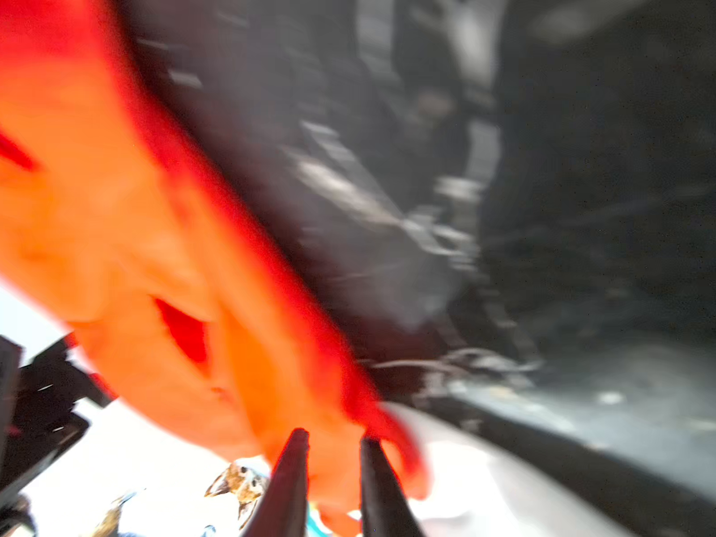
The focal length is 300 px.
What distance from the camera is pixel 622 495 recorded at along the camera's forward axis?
0.071m

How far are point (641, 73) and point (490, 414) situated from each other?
73mm

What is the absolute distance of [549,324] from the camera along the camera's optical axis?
6.0 cm

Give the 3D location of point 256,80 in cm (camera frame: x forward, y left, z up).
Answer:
(7.1, 2.5, 4.2)

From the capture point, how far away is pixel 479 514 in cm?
11.3

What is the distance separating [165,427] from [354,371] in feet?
0.485

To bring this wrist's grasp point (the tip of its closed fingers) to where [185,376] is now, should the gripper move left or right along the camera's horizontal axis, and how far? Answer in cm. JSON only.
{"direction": "left", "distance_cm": 8.7}

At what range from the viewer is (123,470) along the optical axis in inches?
22.07

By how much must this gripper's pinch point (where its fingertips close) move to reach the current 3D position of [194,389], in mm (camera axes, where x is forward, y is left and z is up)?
(65, 84, -11)

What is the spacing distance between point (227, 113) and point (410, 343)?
8.0 centimetres

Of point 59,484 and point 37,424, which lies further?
point 59,484

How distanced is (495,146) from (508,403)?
5.8 cm

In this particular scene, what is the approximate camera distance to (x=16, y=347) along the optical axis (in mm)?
132

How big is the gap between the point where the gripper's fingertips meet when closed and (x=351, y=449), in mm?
17

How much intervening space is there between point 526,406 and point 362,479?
0.149ft

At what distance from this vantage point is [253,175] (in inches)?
3.54

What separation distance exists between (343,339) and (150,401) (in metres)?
0.141

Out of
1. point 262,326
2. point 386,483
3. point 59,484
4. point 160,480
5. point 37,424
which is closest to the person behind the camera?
point 386,483

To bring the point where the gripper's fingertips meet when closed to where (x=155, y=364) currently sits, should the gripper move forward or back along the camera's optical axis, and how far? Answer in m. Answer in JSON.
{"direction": "forward", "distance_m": 0.062}

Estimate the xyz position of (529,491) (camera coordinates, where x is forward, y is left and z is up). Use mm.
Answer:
(89, -48, -59)

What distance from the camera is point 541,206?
0.051 meters

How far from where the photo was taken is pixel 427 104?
53mm

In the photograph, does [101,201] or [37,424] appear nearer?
[101,201]

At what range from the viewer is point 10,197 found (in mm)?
112

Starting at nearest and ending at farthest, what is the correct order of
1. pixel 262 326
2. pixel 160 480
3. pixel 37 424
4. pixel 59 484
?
pixel 262 326
pixel 37 424
pixel 59 484
pixel 160 480

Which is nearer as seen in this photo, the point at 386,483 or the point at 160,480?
the point at 386,483

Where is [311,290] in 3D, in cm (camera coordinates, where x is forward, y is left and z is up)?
(10.4, 1.7, -0.7)
